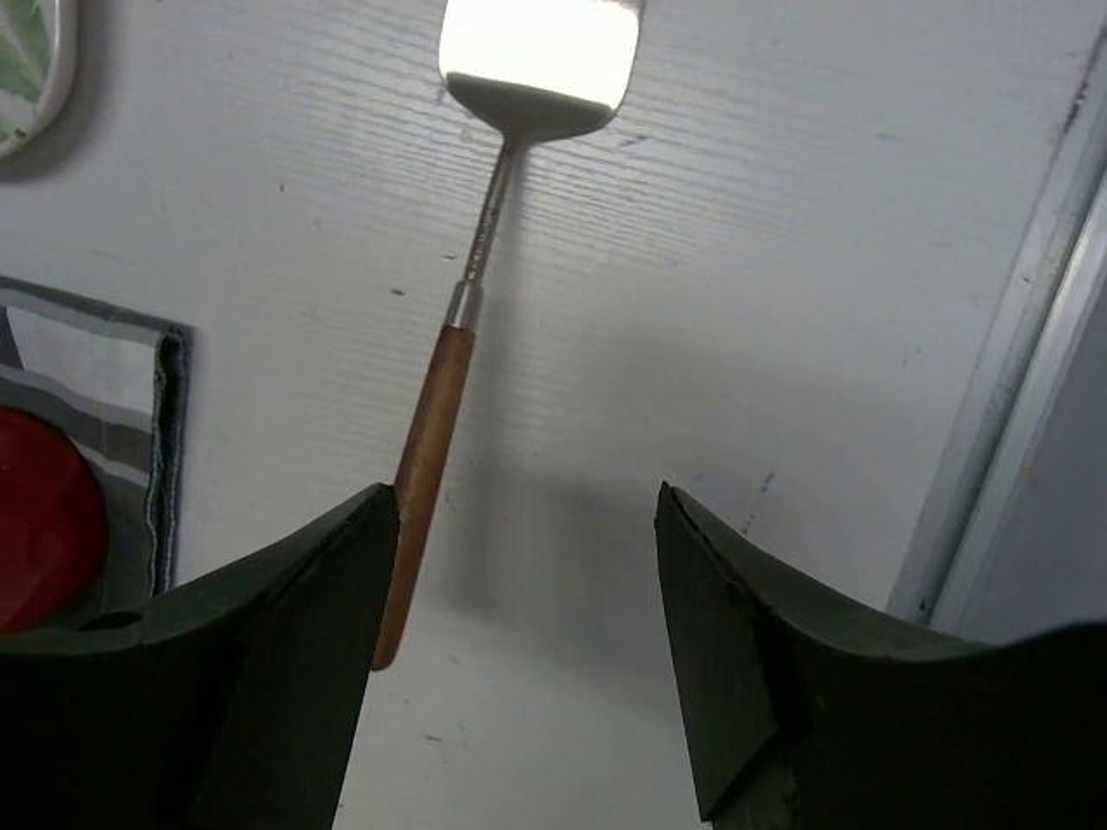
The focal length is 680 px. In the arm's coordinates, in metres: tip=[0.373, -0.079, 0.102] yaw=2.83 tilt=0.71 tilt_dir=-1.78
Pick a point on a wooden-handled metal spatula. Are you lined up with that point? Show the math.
Wooden-handled metal spatula: at (540, 68)
Going straight down, the gripper lands at: (558, 427)
Gap right in the image ≈ -0.006 m
Gap up in the image ≈ 0.115 m
Image right, in the arm's axes = (cos(yaw), sin(yaw)) = (cos(2.83), sin(2.83)) = (-0.952, 0.307)
Image up, in the arm's axes = (-sin(yaw), cos(yaw)) = (-0.307, -0.952)
Move = gap right · image right + gap up · image up = -0.006 · (-0.952, 0.307) + 0.115 · (-0.307, -0.952) = (-0.030, -0.111) m
Goal = tip + move = (0.373, -0.079) + (-0.030, -0.111) = (0.343, -0.190) m
Distance to move = √((-0.030)² + (-0.111)²) = 0.115 m
Lined up (within 0.02 m)? 0.115 ≥ 0.02, so no
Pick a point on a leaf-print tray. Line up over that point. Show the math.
Leaf-print tray: at (37, 26)
Going straight down, the gripper lands at: (558, 427)
Gap right in the image ≈ -0.171 m
Gap up in the image ≈ 0.130 m
Image right, in the arm's axes = (cos(yaw), sin(yaw)) = (cos(2.83), sin(2.83)) = (-0.952, 0.307)
Image up, in the arm's axes = (-sin(yaw), cos(yaw)) = (-0.307, -0.952)
Move = gap right · image right + gap up · image up = -0.171 · (-0.952, 0.307) + 0.130 · (-0.307, -0.952) = (0.123, -0.176) m
Goal = tip + move = (0.373, -0.079) + (0.123, -0.176) = (0.496, -0.255) m
Distance to move = √(0.123² + (-0.176)²) = 0.215 m
Lined up before the move (within 0.02 m)? 0.215 ≥ 0.02, so no
